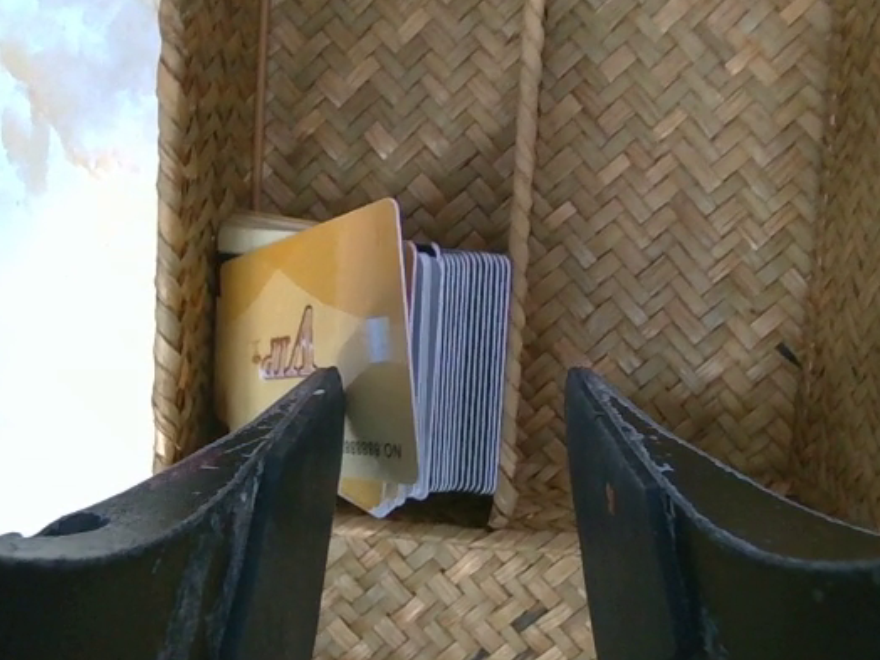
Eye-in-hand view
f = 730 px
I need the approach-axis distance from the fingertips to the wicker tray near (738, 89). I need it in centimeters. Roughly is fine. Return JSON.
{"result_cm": 10}
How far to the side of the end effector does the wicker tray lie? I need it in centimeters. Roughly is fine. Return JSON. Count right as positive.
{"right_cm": 8}
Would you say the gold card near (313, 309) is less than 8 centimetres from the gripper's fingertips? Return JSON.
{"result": true}
